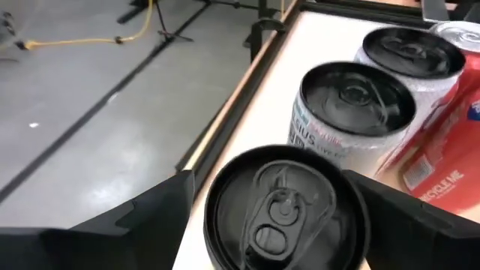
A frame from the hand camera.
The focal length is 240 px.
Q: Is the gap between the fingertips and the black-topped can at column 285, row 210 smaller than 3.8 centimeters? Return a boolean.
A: true
